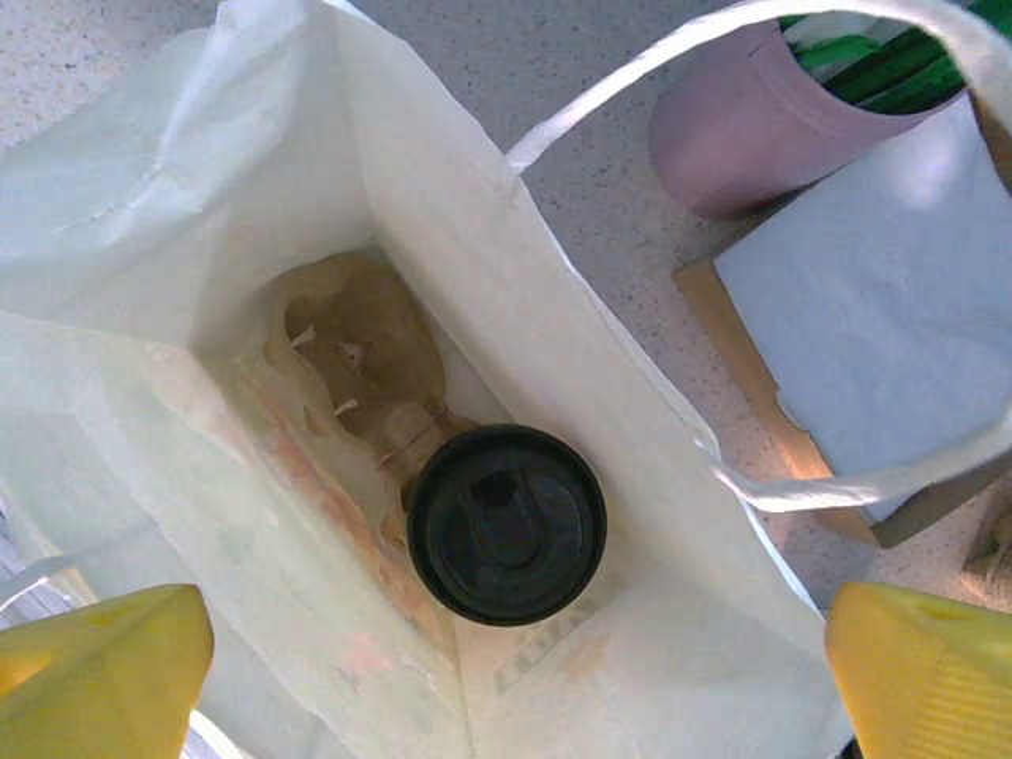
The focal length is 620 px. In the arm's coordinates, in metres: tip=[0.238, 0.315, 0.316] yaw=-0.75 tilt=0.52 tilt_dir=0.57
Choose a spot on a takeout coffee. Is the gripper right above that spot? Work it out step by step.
Takeout coffee: pixel (506, 522)
Where the gripper would land: (458, 485)
Error right in the picture ~ 0.021 m
Error up in the picture ~ -0.016 m
Picture right, in the arm's axes = (cos(yaw), sin(yaw)) = (cos(-0.75), sin(-0.75)) = (0.732, -0.682)
Picture up, in the arm's axes = (-sin(yaw), cos(yaw)) = (0.682, 0.732)
Move = error right * picture right + error up * picture up = 0.021 * (0.732, -0.682) + (-0.016) * (0.682, 0.732) = (0.004, -0.026) m
Goal = tip + move = (0.238, 0.315) + (0.004, -0.026) = (0.242, 0.289) m
Length of the move = sqrt(0.004**2 + (-0.026)**2) = 0.026 m
Lined up (within 0.02 m)? 0.026 >= 0.02, so no
